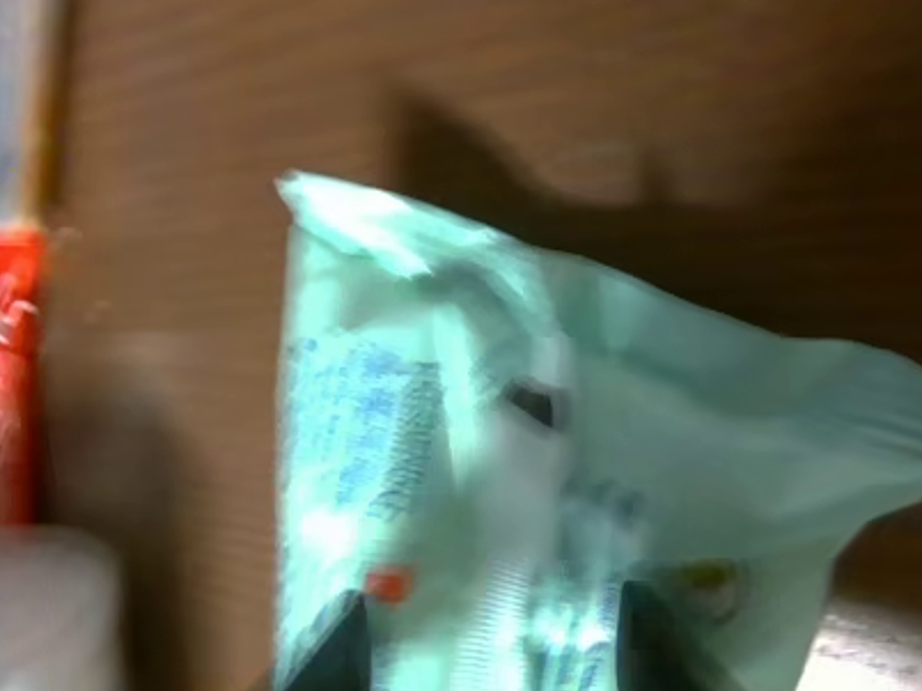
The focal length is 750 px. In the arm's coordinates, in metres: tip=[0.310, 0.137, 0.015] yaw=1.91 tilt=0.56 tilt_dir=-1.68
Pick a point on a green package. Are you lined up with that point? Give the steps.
Green package: at (560, 437)
Spot straight below the gripper: (477, 653)
Gap right in the picture ≈ 0.008 m
Gap up in the picture ≈ 0.028 m
Picture right, in the arm's axes = (cos(yaw), sin(yaw)) = (cos(1.91), sin(1.91)) = (-0.333, 0.943)
Picture up, in the arm's axes = (-sin(yaw), cos(yaw)) = (-0.943, -0.333)
Move = gap right × picture right + gap up × picture up = 0.008 × (-0.333, 0.943) + 0.028 × (-0.943, -0.333) = (-0.029, -0.002) m
Goal = tip + move = (0.310, 0.137) + (-0.029, -0.002) = (0.281, 0.135) m
Distance to move = √((-0.029)² + (-0.002)²) = 0.029 m
Lined up (within 0.02 m)? 0.029 ≥ 0.02, so no
